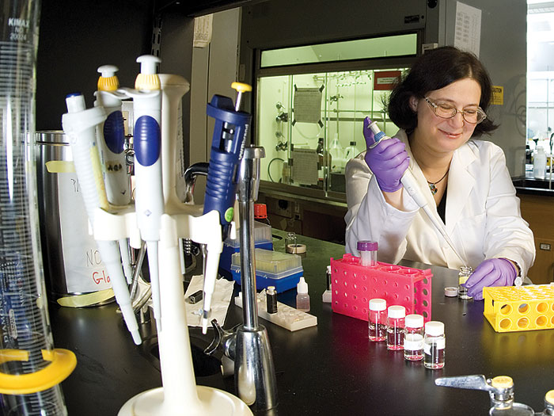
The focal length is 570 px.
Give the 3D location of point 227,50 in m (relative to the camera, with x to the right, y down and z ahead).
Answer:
(-0.21, -0.67, 2.44)

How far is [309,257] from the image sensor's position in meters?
1.76

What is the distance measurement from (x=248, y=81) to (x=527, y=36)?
208 centimetres

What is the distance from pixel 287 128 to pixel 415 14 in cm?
161

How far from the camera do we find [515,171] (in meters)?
3.80

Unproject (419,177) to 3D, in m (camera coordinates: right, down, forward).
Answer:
(0.54, -0.11, 2.14)

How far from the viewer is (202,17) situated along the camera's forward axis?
1.99 meters

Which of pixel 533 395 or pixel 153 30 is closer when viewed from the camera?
pixel 533 395

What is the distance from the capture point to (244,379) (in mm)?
809

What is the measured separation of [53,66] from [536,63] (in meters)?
3.74

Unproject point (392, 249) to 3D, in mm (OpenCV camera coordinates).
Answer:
(387, 140, 1909)

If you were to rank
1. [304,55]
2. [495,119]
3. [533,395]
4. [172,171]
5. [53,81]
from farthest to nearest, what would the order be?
[304,55], [495,119], [53,81], [533,395], [172,171]

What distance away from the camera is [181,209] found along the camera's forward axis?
2.32 ft

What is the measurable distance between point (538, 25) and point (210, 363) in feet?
13.4

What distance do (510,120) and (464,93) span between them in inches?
74.0

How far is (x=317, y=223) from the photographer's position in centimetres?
431

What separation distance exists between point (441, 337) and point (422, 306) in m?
0.19

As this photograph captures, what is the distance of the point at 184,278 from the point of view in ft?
4.95

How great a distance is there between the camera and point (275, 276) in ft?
4.61

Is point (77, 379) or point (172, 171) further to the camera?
point (77, 379)

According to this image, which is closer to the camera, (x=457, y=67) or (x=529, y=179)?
(x=457, y=67)

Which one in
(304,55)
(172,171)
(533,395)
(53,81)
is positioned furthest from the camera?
(304,55)

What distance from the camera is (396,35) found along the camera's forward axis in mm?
3436
